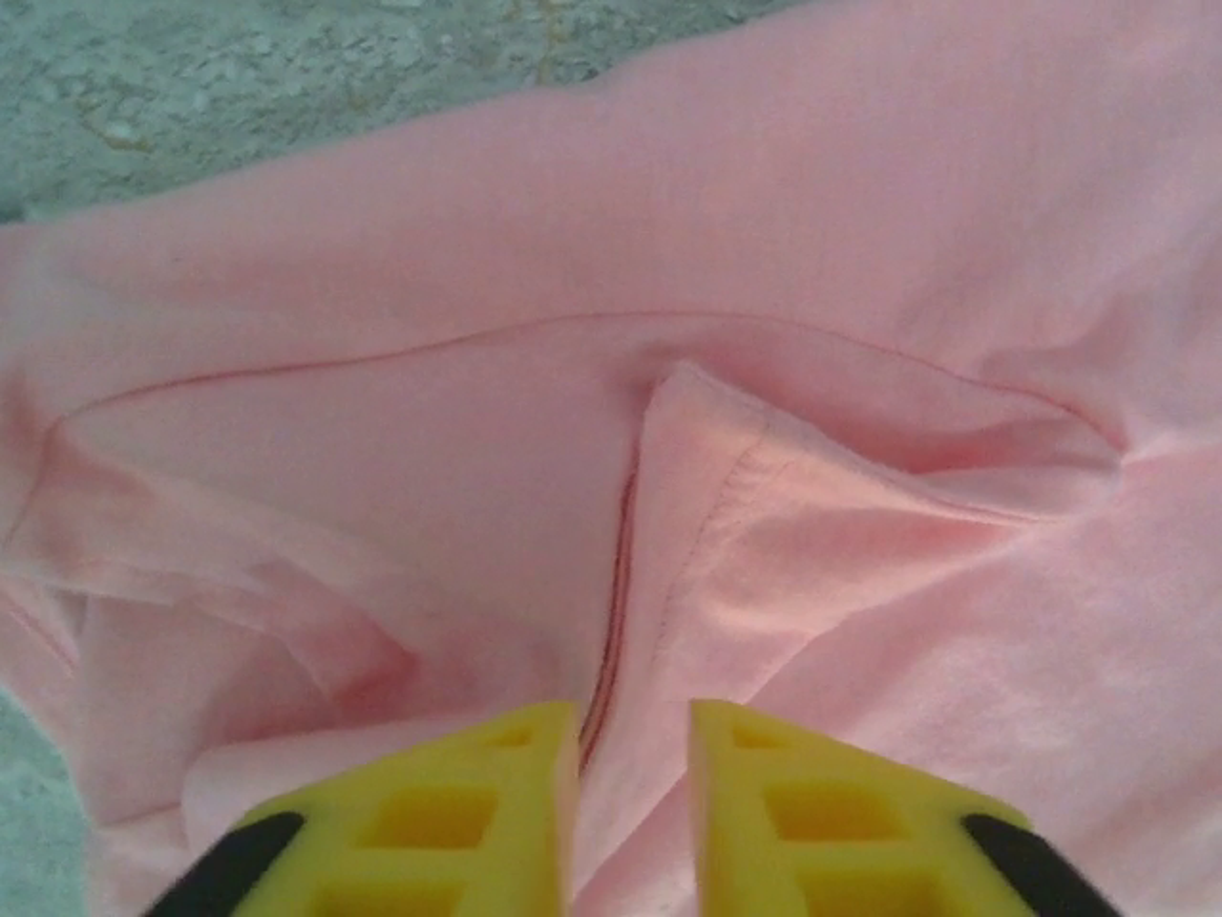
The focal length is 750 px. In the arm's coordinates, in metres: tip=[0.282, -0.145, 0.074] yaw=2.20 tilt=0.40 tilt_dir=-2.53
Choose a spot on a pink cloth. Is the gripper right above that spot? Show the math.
Pink cloth: pixel (766, 367)
Where the gripper would land: (628, 639)
Error right in the image ≈ 0.026 m
Error up in the image ≈ 0.049 m
Image right, in the arm's axes = (cos(yaw), sin(yaw)) = (cos(2.20), sin(2.20)) = (-0.589, 0.808)
Image up, in the arm's axes = (-sin(yaw), cos(yaw)) = (-0.808, -0.589)
Move = error right × image right + error up × image up = 0.026 × (-0.589, 0.808) + 0.049 × (-0.808, -0.589) = (-0.055, -0.008) m
Target = tip + move = (0.282, -0.145) + (-0.055, -0.008) = (0.227, -0.153) m
Distance to move = √((-0.055)² + (-0.008)²) = 0.056 m
Lined up (within 0.02 m)? 0.056 ≥ 0.02, so no
